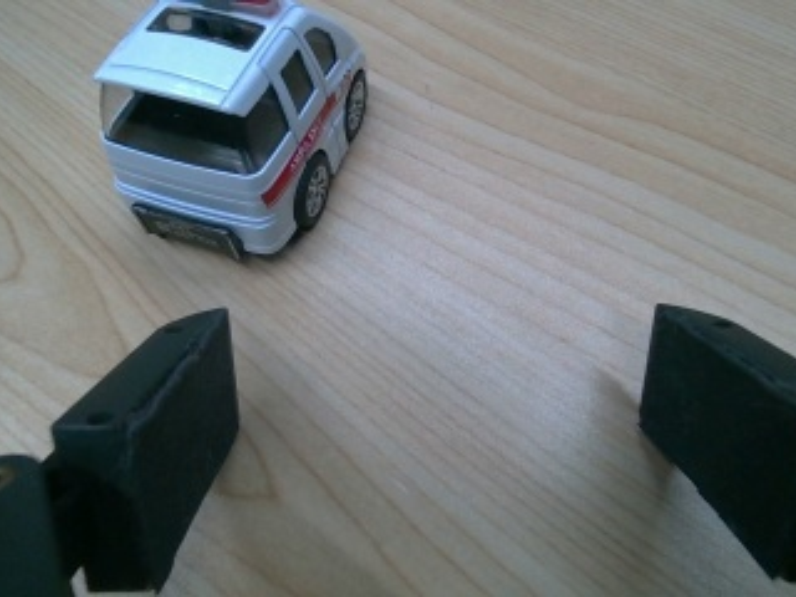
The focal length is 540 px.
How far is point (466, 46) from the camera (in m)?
0.16
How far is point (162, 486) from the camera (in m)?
0.07
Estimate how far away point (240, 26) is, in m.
0.10
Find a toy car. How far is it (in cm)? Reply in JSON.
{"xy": [237, 118], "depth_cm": 9.6}
